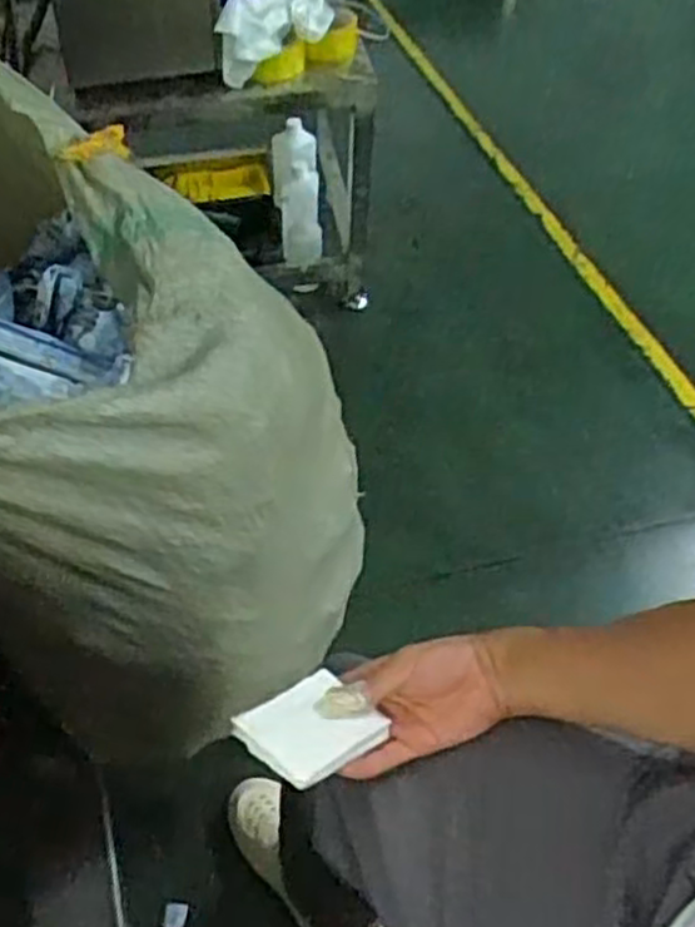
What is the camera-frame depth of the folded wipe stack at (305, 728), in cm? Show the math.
Opposite edges: (232, 733), (390, 721)
Real size parallel to the image plane ≈ 11.9 cm
Apparent size = √((390 - 232)² + (733 - 721)²) = 158 px
Focal length ≈ 930 px
Depth = focal length · real size / apparent size = 930 · 11.9 / 158 = 70.0 cm
